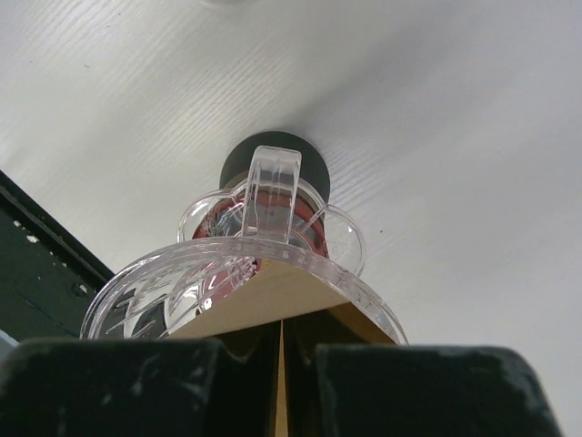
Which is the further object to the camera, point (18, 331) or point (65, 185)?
point (18, 331)

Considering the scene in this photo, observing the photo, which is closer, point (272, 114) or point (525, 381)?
point (525, 381)

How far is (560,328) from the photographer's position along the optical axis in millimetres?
358

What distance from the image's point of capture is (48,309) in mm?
359

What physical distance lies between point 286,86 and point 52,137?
7.79 inches

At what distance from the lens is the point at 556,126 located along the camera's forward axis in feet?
0.91

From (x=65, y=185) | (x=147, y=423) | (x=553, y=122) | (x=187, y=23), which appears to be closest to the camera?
(x=147, y=423)

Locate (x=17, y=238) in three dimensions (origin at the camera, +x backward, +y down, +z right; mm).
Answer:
(-330, 16, -256)

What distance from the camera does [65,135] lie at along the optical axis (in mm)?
291

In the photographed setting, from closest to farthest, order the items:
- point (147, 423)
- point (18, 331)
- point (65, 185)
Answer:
point (147, 423), point (65, 185), point (18, 331)

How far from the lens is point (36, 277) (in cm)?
34.5

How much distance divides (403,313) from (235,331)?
0.31 m

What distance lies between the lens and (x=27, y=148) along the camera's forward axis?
296mm

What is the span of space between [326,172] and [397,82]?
0.284 feet

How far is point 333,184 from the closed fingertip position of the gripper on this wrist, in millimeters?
166

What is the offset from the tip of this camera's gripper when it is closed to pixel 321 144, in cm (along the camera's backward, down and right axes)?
(-13.9, -8.2, 2.8)

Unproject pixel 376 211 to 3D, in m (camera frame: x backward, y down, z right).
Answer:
(-0.311, -0.009, 0.074)

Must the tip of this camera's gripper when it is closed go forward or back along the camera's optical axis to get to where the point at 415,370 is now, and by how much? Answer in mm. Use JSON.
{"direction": "back", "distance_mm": 117}

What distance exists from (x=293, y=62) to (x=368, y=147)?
0.09 meters

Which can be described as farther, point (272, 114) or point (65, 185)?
point (65, 185)

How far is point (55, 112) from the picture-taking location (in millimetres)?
283

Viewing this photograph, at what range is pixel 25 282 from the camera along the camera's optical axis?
1.137 feet

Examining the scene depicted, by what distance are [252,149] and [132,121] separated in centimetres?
10.2

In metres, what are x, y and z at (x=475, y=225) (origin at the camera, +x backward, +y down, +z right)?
(-0.314, 0.003, 0.163)

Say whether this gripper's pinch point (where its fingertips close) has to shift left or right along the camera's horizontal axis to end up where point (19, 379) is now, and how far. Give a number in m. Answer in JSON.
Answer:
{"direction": "left", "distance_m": 0.020}

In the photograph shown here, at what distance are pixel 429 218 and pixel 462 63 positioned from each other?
126 mm

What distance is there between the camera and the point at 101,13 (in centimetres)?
25.4
